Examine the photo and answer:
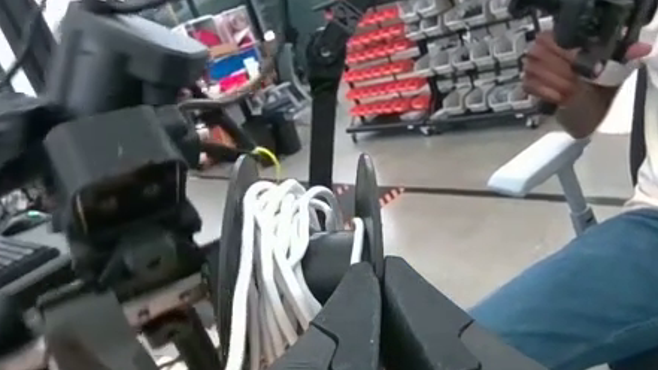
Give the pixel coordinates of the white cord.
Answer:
[275, 261]

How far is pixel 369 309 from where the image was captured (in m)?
0.076

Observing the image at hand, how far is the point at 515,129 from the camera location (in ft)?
10.989

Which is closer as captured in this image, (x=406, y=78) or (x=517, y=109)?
(x=517, y=109)

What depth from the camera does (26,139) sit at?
256mm

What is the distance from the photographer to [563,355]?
2.010ft

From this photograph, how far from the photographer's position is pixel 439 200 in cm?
270.7

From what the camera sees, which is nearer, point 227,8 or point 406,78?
point 406,78

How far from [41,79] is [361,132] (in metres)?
3.786

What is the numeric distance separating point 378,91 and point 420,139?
518 mm

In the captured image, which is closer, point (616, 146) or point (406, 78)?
point (616, 146)

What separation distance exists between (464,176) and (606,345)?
7.692ft

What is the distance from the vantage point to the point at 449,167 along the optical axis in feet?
10.149

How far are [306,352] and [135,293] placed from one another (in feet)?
0.601

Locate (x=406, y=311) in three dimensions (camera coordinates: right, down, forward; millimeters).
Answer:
(12, 20, 76)

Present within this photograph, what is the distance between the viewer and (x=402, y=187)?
3.085 metres

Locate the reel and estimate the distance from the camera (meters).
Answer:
[305,261], 0.119 meters

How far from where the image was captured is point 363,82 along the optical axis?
402.1 cm

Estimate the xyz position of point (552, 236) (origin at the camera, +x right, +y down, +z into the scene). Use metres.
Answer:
(0.945, 0.217, 2.014)
